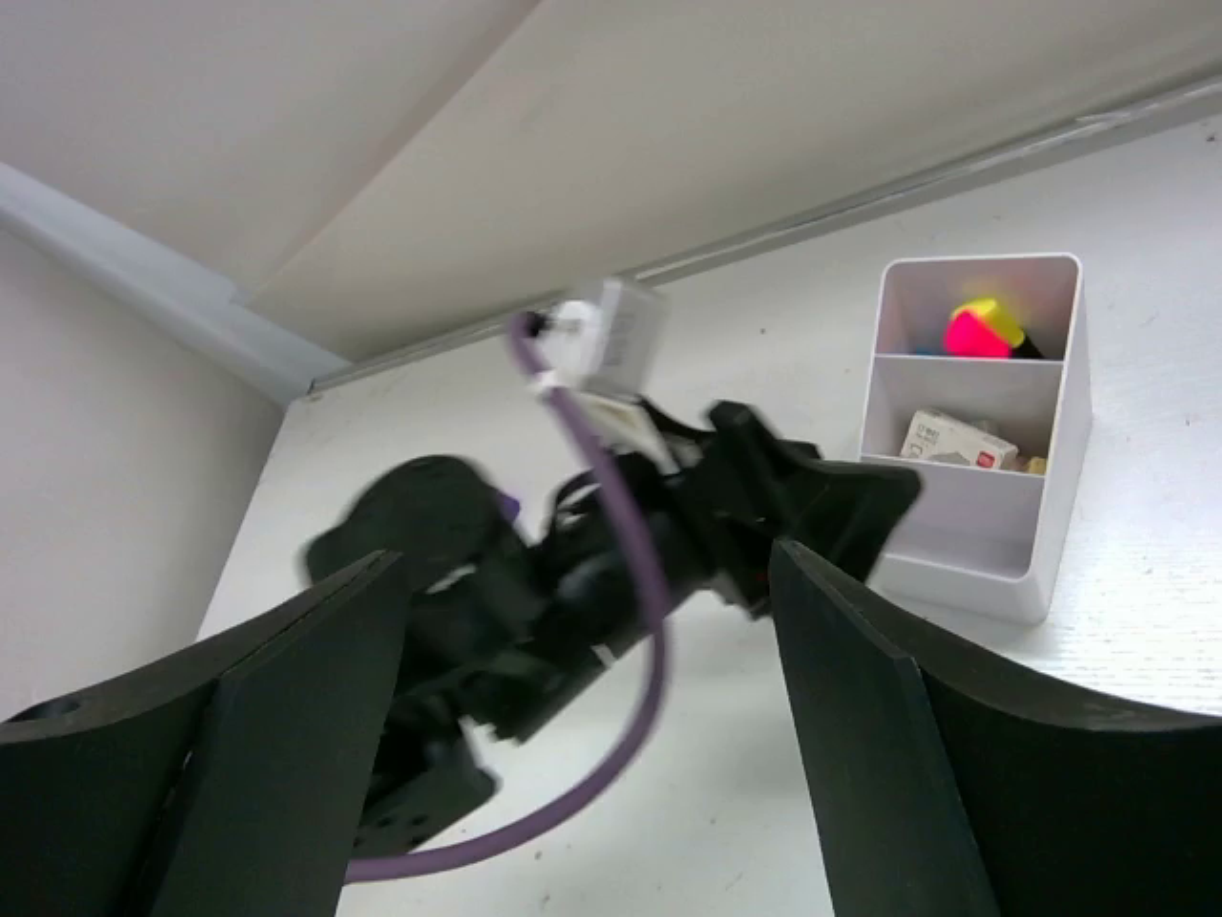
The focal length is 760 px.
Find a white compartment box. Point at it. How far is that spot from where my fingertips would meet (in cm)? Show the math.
Where the fingertips would meet: at (588, 561), depth ≈ 14.9 cm
White compartment box: at (978, 543), depth ≈ 44.1 cm
Forward = object depth - fingertip depth = 44.1 - 14.9 = 29.2 cm
Right of the fingertips ≈ 21.9 cm
Down from the fingertips ≈ 2.8 cm
Total distance = √(forward² + right² + down²) = √(29.2² + 21.9² + 2.8²) = 36.6 cm
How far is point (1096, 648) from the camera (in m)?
0.390
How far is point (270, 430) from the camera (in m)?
1.058
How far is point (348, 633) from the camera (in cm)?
11.6
